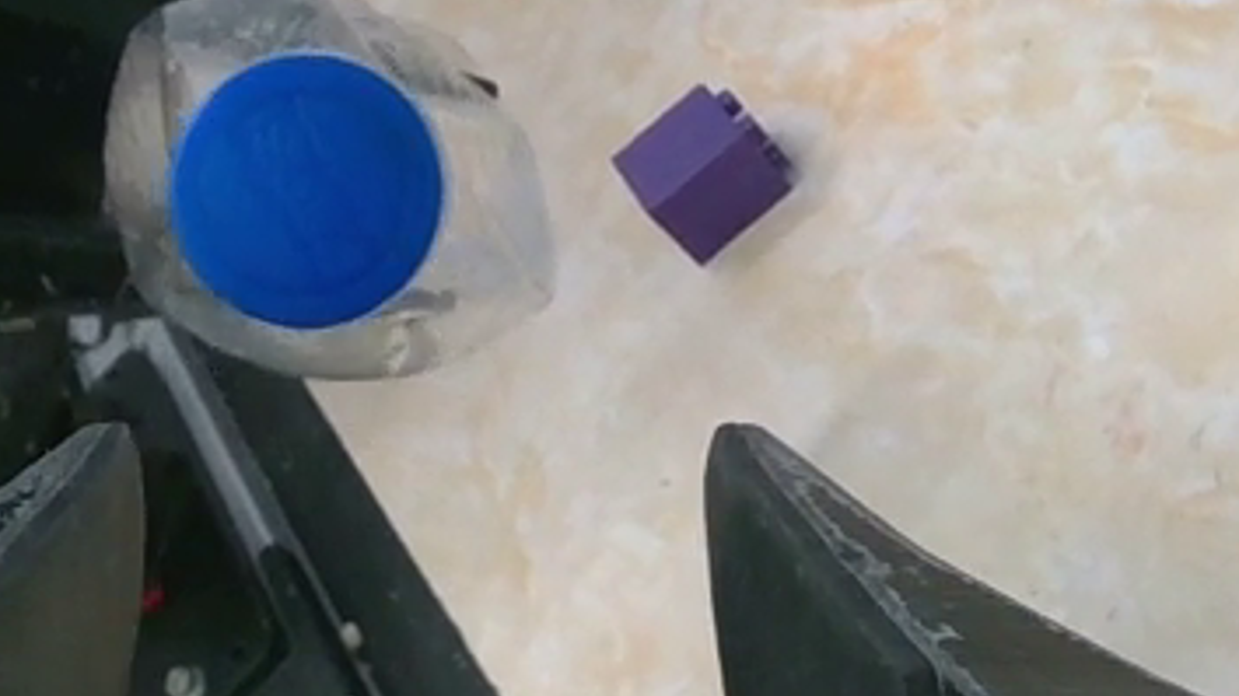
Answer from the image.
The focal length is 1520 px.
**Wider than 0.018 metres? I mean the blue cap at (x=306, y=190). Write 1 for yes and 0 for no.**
1

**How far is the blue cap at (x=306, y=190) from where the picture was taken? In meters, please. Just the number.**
0.162

